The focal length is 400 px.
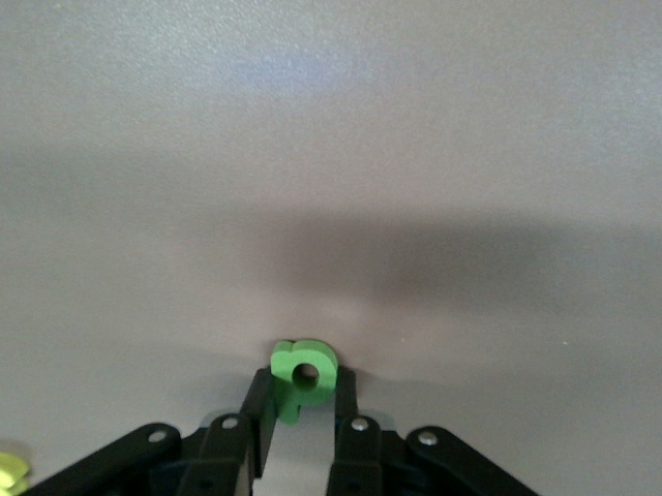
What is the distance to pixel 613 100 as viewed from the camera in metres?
0.129

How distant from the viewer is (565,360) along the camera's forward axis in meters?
0.153

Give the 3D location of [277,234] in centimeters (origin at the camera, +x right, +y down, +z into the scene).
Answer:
(-2.1, -0.6, 14.7)

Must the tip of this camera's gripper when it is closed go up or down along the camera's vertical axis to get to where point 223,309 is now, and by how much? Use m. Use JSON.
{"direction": "up", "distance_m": 0.036}

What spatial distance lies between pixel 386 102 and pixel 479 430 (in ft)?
0.438

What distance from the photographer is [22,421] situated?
176 mm

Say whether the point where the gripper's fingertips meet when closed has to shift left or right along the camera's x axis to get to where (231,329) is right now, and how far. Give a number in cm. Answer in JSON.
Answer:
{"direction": "left", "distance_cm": 3.0}

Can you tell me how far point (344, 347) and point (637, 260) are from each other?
0.111 m

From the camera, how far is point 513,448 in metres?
0.164

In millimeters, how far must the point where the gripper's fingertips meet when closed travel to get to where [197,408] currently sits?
48

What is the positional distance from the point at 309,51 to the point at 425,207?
65 millimetres

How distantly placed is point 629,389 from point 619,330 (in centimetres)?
2.6

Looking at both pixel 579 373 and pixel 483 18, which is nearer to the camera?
pixel 483 18

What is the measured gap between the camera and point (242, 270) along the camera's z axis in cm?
15.2

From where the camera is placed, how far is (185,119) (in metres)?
0.139

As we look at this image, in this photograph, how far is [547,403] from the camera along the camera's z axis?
15.8 centimetres

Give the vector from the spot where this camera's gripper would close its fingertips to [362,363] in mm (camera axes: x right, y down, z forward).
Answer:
(22, -15, -5)

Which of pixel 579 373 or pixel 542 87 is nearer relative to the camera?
pixel 542 87

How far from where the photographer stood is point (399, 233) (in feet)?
0.474

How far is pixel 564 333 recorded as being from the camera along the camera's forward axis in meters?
0.150

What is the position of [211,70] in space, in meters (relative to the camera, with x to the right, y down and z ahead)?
(-0.041, -0.061, 0.134)

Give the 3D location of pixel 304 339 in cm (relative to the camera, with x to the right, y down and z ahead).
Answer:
(-1.1, 3.5, 15.7)

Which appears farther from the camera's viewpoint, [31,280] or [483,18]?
[31,280]

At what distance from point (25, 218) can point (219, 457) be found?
12.1 cm

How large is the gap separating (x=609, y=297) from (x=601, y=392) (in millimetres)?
40
